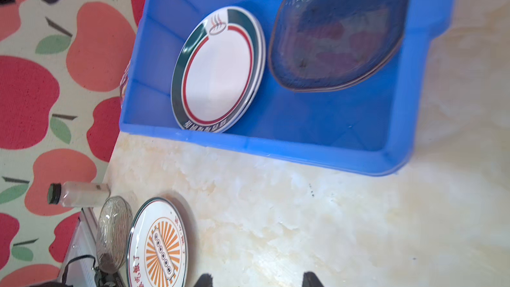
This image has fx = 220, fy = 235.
<question>If the blue plastic bin @ (348, 129) were slid to the white dark-banded plate @ (221, 60), which way would it move in the image, down or up?</question>
<answer>Up</answer>
<question>Quick check: if the gripper pushes 15 centimeters straight ahead, do the fingertips go beyond the white dark-banded plate @ (221, 60)? (Y/N)</question>
<answer>N</answer>
<question>What direction should the gripper shift laterally to get closer to the white dark-banded plate @ (221, 60)?</question>
<answer>Left</answer>
<question>Using the blue plastic bin @ (348, 129) as the baseline, is the white dark-banded plate @ (221, 60) farther from the camera or closer to it?</question>
<answer>Farther</answer>
<question>Across the image, toward the blue plastic bin @ (348, 129), which way does the white dark-banded plate @ (221, 60) need to go? Left or right?</question>
<answer>Right</answer>
